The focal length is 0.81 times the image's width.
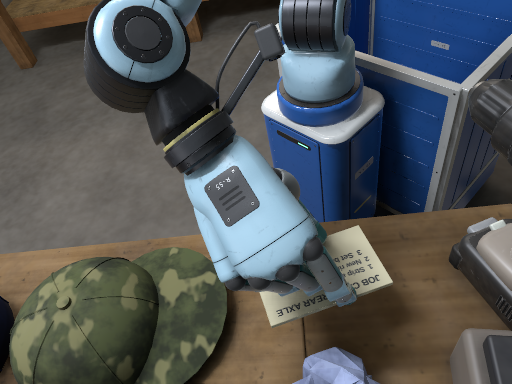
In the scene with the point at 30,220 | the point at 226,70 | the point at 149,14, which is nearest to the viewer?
the point at 149,14

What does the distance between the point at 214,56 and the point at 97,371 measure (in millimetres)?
2253

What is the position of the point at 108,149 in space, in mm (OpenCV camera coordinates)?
(-717, -207, 2040)

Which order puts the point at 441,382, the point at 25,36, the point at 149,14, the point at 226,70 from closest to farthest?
the point at 149,14 < the point at 441,382 < the point at 226,70 < the point at 25,36

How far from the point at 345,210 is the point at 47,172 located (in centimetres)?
152.9

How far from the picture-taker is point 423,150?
1049 millimetres

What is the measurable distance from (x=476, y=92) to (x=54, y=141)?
7.127 ft

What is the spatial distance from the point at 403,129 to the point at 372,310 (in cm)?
69.4

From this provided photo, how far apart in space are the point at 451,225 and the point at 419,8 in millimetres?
1047

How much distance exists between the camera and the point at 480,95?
0.372m

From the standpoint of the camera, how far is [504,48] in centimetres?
93.9

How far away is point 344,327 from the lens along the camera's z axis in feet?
1.517

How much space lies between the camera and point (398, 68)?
0.955 meters

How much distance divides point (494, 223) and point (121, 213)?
1533mm

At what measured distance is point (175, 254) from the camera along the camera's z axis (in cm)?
54.4

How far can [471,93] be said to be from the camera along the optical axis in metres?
0.392

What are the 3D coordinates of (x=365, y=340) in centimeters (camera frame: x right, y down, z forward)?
(11.7, 15.9, 44.9)

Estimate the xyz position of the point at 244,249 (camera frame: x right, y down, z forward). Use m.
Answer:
(-0.009, 0.045, 0.329)

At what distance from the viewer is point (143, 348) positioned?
450mm

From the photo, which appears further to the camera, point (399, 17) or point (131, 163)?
point (131, 163)

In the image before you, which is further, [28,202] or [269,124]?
[28,202]

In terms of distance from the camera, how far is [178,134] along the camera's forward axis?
0.333 meters

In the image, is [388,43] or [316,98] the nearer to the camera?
[316,98]
